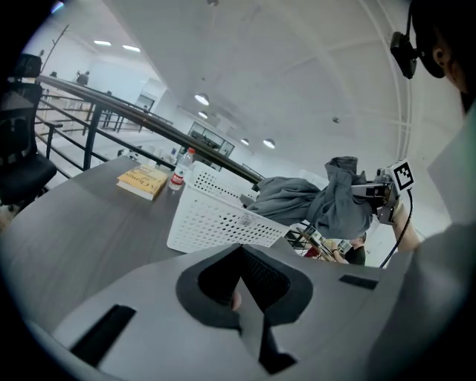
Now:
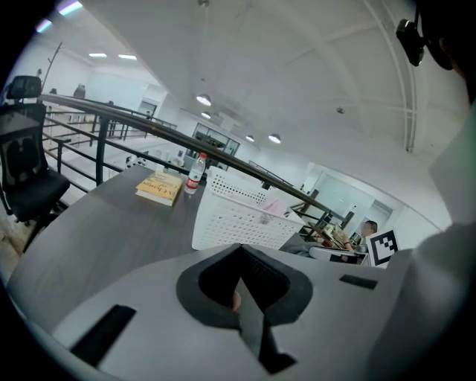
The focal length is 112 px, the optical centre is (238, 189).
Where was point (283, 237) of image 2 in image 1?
[267, 241]
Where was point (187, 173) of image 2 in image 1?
[174, 168]
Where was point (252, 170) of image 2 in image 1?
[244, 172]
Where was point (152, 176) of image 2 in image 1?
[137, 168]
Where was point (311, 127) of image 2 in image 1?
[305, 135]
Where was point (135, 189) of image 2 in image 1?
[117, 179]
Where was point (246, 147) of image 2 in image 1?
[240, 150]
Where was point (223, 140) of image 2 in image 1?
[218, 141]
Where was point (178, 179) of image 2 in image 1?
[164, 174]
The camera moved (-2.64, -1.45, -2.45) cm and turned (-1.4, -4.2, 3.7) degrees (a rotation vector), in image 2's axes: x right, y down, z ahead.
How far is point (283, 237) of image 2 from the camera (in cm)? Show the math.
Same point in image 1: (267, 241)
Lens distortion: too large to triangulate
Depth by eye: about 35.9 cm
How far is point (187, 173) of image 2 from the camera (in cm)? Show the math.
Same point in image 1: (174, 168)
Lens distortion: too large to triangulate
Depth by eye: about 77.5 cm
